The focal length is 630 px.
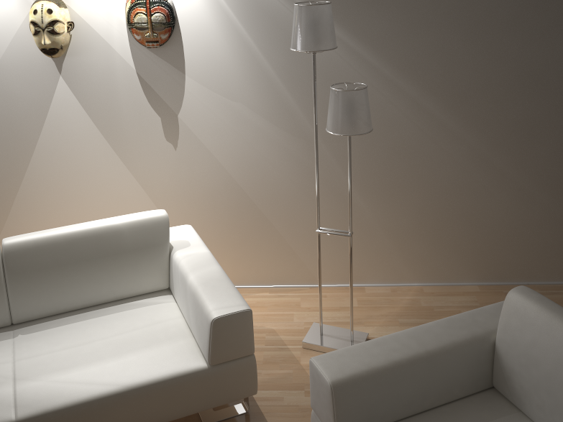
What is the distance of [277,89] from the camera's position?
3297 millimetres

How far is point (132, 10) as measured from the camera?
3102 millimetres

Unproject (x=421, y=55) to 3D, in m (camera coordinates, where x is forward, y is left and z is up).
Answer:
(3.21, -0.73, 0.80)

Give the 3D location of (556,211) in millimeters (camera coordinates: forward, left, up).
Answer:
(3524, -1501, 6)

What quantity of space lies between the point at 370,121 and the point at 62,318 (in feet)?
5.20

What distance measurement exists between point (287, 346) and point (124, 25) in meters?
1.84

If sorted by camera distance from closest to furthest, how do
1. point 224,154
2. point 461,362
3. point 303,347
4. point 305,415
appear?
point 461,362 → point 305,415 → point 303,347 → point 224,154

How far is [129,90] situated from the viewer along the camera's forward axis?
3.32 meters

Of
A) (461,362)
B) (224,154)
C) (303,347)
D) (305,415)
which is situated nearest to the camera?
(461,362)

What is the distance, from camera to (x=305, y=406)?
9.34 feet

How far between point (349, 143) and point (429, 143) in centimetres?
77

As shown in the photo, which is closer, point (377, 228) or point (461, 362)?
point (461, 362)

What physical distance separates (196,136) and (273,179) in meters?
0.49

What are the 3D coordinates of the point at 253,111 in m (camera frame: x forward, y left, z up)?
(3.35, 0.15, 0.54)

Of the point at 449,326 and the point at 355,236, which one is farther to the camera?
the point at 355,236

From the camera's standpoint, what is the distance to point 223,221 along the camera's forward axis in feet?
11.8

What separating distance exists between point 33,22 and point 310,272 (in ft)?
6.68

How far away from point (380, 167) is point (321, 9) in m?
1.14

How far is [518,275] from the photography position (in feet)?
12.1

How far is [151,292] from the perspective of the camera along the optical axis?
2.97m

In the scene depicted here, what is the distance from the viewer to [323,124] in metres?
3.37

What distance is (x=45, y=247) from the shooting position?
2752 mm

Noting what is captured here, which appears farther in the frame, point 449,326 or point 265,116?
point 265,116
